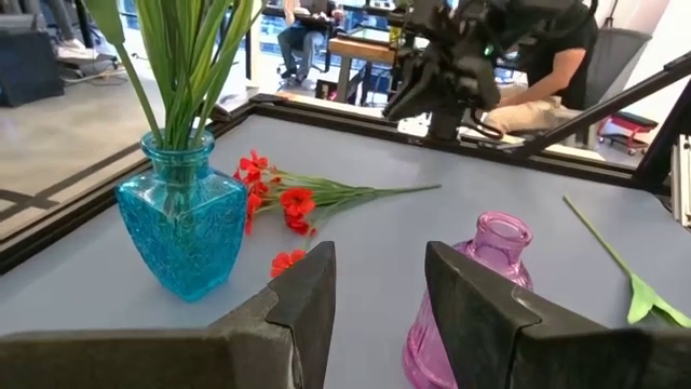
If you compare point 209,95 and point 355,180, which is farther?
point 355,180

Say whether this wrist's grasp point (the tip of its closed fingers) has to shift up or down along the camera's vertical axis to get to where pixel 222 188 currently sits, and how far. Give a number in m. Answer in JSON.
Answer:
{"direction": "up", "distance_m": 0.026}

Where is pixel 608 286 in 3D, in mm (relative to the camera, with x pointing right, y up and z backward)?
(278, -95, -371)

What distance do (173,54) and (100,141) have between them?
2545 mm

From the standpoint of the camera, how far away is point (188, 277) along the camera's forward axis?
0.261 metres

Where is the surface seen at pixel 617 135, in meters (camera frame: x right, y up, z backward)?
(2.880, 0.670, -3.716)

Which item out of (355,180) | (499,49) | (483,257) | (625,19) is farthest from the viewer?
(625,19)

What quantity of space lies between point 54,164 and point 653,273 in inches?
98.83

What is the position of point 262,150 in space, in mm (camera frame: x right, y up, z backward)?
(-133, 73, -541)

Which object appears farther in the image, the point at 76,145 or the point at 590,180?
the point at 76,145

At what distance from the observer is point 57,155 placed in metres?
2.011

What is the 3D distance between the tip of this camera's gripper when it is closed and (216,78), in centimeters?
15.9

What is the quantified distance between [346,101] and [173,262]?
6.014 feet

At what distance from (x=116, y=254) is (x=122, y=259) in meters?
0.010

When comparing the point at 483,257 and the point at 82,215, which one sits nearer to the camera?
the point at 483,257

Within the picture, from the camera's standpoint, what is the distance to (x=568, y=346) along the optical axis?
4.6 cm

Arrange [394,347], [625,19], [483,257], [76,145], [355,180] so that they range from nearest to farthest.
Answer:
[483,257], [394,347], [355,180], [76,145], [625,19]

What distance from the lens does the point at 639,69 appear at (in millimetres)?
3840

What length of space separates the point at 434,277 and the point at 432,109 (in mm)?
348

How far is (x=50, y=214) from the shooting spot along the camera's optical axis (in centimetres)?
31.9

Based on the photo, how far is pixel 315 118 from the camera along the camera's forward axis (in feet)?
2.192

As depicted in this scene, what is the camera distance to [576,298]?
34.7 centimetres

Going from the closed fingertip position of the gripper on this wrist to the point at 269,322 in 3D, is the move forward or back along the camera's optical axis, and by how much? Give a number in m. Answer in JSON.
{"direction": "back", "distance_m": 0.050}

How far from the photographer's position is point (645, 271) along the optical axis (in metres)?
0.403

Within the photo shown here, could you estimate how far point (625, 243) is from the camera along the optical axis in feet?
1.484

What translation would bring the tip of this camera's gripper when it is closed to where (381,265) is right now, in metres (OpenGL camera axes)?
(0.023, -0.049, -0.243)

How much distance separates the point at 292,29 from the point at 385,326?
376.3 centimetres
